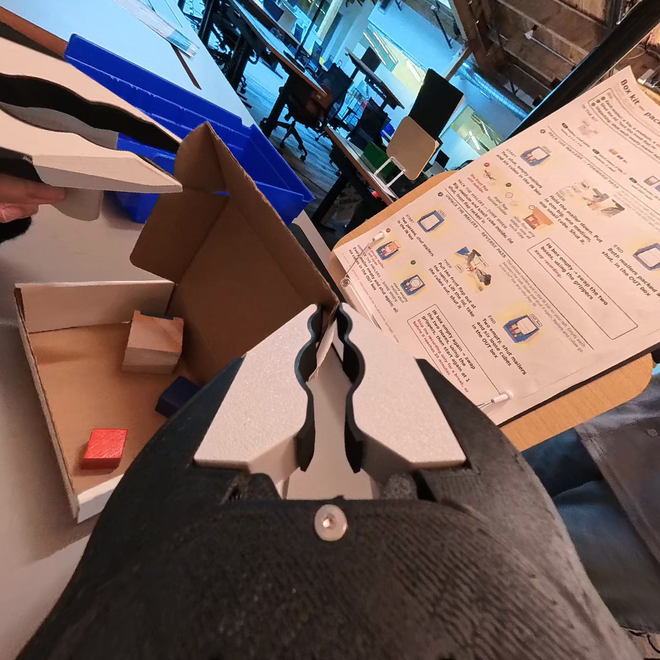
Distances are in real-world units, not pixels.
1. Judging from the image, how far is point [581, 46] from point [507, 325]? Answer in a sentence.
It comes to 639 cm.
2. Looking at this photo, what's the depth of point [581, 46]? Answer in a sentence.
It's roughly 395 cm from the lens.
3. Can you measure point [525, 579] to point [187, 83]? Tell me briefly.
approx 98 cm
